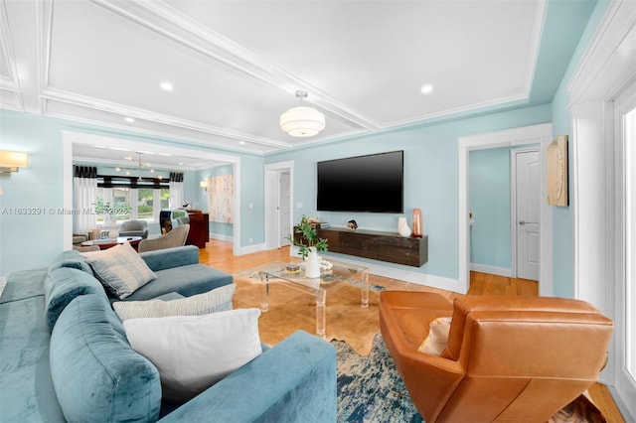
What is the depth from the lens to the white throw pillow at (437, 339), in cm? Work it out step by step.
Edges: (447, 317), (429, 354)
True span across the line of sight ≈ 20.6 cm
Span in pixels = √((447 - 429)² + (354 - 317)²) = 41 px
Focal length ≈ 250 px
Distance = focal length · true span / span in pixels = 250 · 20.6 / 41 = 125.6 cm
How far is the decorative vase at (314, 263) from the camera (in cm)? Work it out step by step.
Edges: (313, 248), (312, 278)
True span across the line of sight ≈ 32.7 cm
Span in pixels = √((313 - 312)² + (278 - 248)²) = 30 px
Distance = focal length · true span / span in pixels = 250 · 32.7 / 30 = 272.5 cm
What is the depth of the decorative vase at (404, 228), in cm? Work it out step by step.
Edges: (404, 217), (404, 237)
True span across the line of sight ≈ 30.3 cm
Span in pixels = 237 - 217 = 20 px
Distance = focal length · true span / span in pixels = 250 · 30.3 / 20 = 378.8 cm
